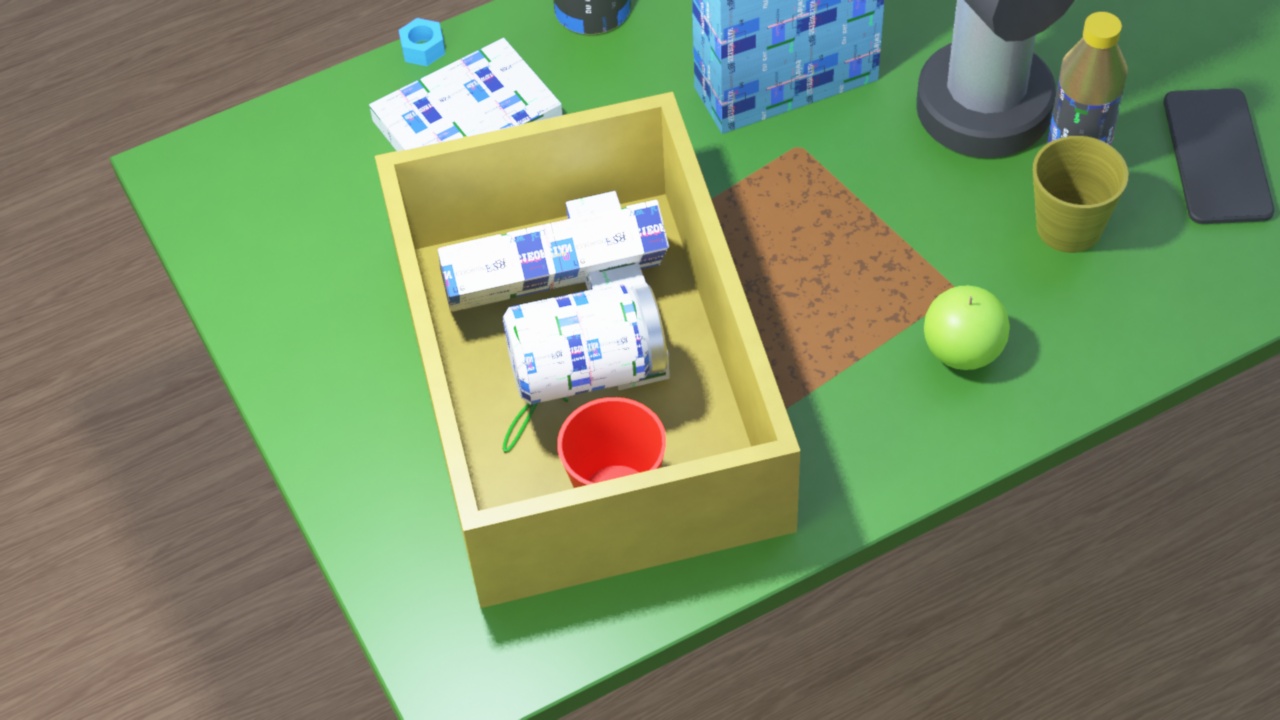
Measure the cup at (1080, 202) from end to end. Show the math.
Actual span ≈ 9.9 cm
Endpoints: (1080, 136), (1080, 251)
Span in pixels = 251 - 136 = 115 px
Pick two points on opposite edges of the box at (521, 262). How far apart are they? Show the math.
Actual span ≈ 18.9 cm
Endpoints: (443, 280), (664, 231)
Span in pixels = sqrt((664 - 443)^2 + (280 - 231)^2) = 226 px
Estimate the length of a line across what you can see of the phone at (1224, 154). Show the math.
Actual span ≈ 7.6 cm
Endpoints: (1178, 165), (1258, 147)
Span in pixels = sqrt((1258 - 1178)^2 + (165 - 147)^2) = 82 px
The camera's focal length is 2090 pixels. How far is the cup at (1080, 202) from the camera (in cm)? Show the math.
Depth = focal length * actual span / span in pixels = 2090 * 9.9 / 115 = 179.9 cm
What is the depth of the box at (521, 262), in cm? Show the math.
Depth = focal length * actual span / span in pixels = 2090 * 18.9 / 226 = 174.8 cm
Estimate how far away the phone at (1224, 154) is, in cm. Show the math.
Depth = focal length * actual span / span in pixels = 2090 * 7.6 / 82 = 193.7 cm
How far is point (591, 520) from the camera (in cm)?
158.3
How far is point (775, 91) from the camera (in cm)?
190.5
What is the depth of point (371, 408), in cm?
176.1
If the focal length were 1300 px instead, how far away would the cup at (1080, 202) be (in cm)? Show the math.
Depth = focal length * actual span / span in pixels = 1300 * 9.9 / 115 = 111.9 cm
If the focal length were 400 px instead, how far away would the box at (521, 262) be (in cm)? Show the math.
Depth = focal length * actual span / span in pixels = 400 * 18.9 / 226 = 33.5 cm
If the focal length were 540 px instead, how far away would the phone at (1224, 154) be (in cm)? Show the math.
Depth = focal length * actual span / span in pixels = 540 * 7.6 / 82 = 50.0 cm
